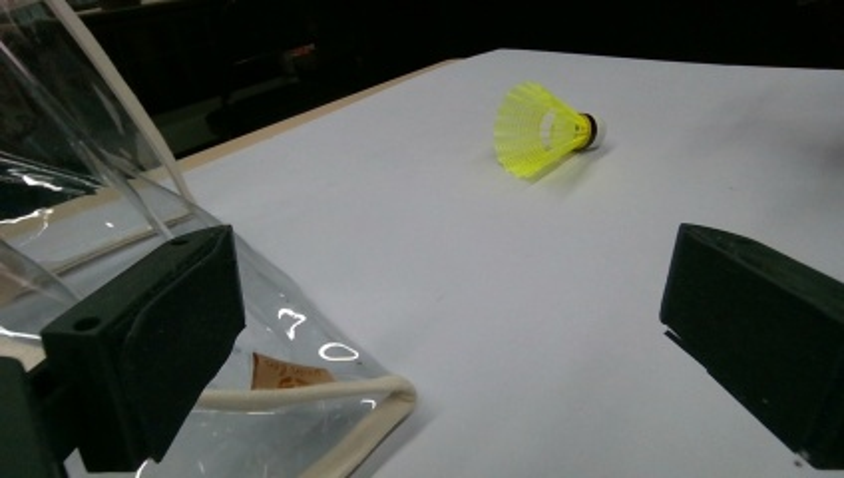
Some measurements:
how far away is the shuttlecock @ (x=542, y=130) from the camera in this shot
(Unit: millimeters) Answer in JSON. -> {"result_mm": 326}
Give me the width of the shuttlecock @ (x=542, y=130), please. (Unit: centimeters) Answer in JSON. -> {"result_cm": 6}
